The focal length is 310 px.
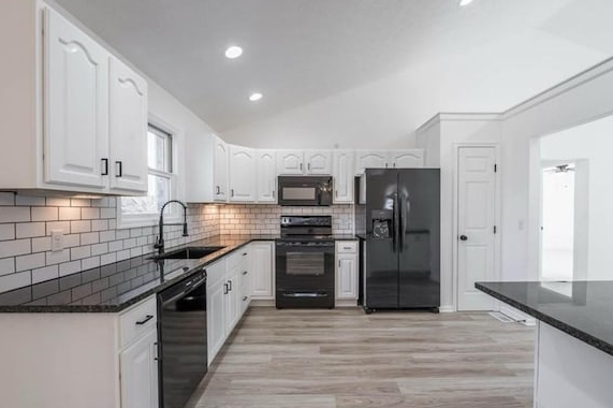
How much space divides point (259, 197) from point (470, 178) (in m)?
2.50

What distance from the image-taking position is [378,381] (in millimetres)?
2033

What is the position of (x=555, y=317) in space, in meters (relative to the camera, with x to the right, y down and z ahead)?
(0.85, 0.39, 1.04)

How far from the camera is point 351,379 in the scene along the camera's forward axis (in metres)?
2.06

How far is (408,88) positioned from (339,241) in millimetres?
2324

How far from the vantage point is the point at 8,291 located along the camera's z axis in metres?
1.29

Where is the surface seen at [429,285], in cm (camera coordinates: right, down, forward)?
(138, 91, 341)

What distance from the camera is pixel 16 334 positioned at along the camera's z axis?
3.46 feet

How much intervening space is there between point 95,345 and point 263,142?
3.57m

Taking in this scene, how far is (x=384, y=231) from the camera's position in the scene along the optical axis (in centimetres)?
344

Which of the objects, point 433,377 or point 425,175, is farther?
point 425,175

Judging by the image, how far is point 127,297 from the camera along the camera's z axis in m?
1.19

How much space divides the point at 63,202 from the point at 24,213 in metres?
0.22

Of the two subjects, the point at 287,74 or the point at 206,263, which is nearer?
the point at 206,263

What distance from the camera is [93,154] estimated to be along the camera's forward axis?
4.45ft

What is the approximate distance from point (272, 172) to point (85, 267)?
2503 millimetres

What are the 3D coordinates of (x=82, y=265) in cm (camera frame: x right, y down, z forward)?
(-123, 34, 172)

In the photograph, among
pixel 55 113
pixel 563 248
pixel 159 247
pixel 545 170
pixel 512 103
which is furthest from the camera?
pixel 563 248

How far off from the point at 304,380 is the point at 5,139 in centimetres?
199

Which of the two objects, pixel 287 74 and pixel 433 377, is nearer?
pixel 433 377

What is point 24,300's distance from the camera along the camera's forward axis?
115 cm

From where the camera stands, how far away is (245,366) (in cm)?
226

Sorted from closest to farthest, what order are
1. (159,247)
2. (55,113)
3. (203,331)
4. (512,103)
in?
(55,113) < (203,331) < (159,247) < (512,103)
